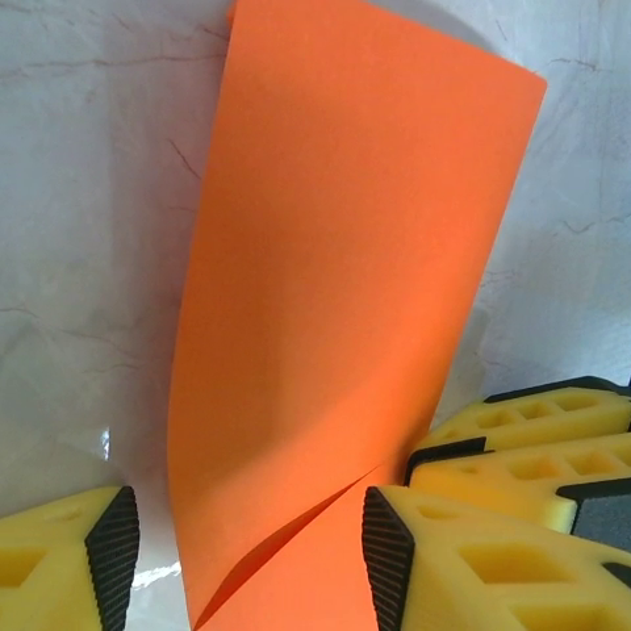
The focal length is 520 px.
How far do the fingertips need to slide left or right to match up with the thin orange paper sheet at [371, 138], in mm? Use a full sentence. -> To line the gripper up with the thin orange paper sheet at [371, 138], it needs to move 24mm to the right.
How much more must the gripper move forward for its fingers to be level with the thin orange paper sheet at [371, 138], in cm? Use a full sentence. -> Moving straight along its axis, the tool tip reaches the level of the thin orange paper sheet at [371, 138] after 3.8cm.
